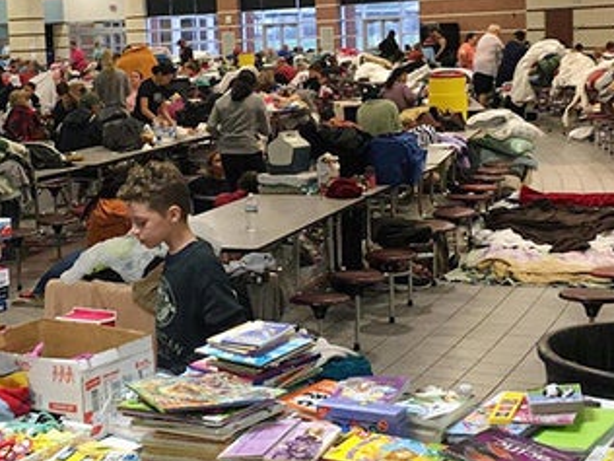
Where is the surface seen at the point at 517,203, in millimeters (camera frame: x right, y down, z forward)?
(2262, -290, 13700)

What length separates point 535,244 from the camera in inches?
453

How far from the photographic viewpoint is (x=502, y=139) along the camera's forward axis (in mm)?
14546

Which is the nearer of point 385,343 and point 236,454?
point 236,454

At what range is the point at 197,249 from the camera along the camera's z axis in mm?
4272

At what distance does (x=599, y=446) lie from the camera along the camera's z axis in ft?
9.22

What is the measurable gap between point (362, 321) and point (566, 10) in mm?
16577

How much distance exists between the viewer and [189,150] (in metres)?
14.7

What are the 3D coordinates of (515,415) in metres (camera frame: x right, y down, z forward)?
(0.49, 0.44, 3.00)

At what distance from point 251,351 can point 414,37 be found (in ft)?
88.4

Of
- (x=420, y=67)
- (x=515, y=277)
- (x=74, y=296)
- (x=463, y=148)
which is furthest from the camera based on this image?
(x=420, y=67)

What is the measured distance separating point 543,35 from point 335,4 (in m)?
6.79

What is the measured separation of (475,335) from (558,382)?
425 centimetres

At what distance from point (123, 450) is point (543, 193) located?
36.9 ft

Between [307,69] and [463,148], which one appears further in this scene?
[307,69]

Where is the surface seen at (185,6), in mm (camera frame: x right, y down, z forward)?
(-3251, -5973, 33305)

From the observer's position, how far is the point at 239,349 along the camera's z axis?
3422mm

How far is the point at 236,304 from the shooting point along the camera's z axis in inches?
166

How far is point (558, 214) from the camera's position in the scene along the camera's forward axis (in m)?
12.9

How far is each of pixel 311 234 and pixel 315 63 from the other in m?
12.9

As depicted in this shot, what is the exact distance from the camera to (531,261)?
35.3ft

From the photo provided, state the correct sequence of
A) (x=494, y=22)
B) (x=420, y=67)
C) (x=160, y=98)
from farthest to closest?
(x=494, y=22)
(x=420, y=67)
(x=160, y=98)
